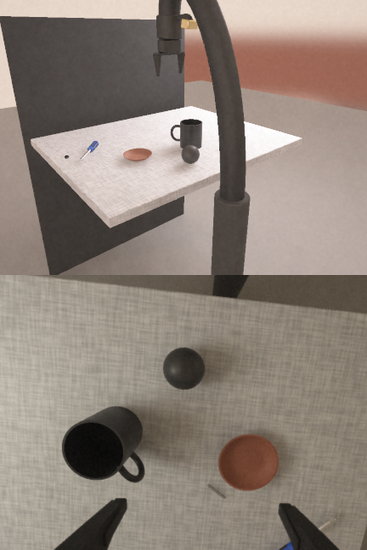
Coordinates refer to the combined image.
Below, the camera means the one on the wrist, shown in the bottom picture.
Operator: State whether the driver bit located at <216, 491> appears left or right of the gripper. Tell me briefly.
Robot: Should be right.
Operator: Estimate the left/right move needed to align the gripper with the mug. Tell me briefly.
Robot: 16.8 centimetres to the left to line up with the mug.
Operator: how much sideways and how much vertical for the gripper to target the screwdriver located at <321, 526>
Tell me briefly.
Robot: The offset is 19.9 centimetres to the right and 20.5 centimetres down.
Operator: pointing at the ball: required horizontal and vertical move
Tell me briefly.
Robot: Correction is 2.9 centimetres to the left and 6.6 centimetres up.
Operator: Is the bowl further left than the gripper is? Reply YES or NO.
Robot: NO
